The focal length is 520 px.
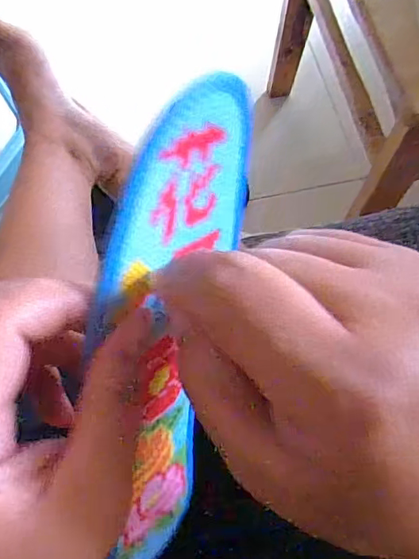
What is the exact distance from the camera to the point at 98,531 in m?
0.156

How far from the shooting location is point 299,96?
103.2 cm

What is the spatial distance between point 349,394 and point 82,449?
0.081m

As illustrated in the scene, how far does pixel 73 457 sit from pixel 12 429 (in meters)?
0.021

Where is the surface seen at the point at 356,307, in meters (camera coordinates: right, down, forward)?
(0.035, 0.007, 0.124)

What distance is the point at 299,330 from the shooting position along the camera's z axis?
0.118m

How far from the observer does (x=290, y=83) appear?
103.1 cm

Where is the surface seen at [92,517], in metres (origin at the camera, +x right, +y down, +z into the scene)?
(-0.035, 0.071, 0.154)

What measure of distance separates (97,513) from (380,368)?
9.6 cm

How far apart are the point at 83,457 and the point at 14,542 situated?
0.090ft

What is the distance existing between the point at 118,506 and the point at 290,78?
1.001 meters

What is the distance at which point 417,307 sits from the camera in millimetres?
124

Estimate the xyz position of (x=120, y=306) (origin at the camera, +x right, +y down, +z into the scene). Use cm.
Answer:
(-2.7, 0.8, 15.8)

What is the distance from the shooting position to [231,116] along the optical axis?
0.539ft

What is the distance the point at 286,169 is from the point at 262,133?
92mm

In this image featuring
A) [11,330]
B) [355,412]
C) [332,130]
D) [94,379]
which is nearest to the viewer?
[355,412]

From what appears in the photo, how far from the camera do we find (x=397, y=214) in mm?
546

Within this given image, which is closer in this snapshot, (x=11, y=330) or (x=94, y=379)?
(x=11, y=330)

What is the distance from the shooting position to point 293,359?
0.117m

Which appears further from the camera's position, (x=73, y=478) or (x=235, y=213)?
(x=235, y=213)

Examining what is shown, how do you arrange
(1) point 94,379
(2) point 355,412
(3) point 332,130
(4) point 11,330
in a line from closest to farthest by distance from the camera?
1. (2) point 355,412
2. (4) point 11,330
3. (1) point 94,379
4. (3) point 332,130

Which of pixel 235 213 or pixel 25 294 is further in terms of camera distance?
pixel 235 213

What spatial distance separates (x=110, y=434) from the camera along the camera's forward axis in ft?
0.518
